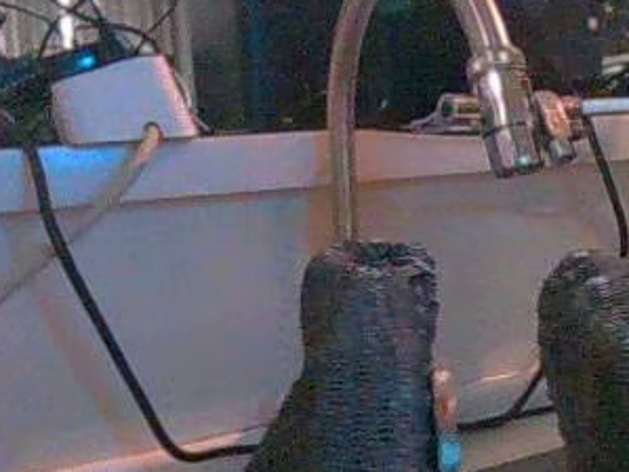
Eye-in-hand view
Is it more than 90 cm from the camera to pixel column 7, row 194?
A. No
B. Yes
A.
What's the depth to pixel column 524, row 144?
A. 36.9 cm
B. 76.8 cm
A.
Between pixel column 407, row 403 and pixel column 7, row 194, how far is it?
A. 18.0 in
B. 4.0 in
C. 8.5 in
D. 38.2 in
A.
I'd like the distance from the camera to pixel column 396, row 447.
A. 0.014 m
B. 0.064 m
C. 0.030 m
B.
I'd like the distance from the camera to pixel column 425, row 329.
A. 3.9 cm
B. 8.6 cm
B.
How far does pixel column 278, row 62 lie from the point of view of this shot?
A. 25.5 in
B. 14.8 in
A.
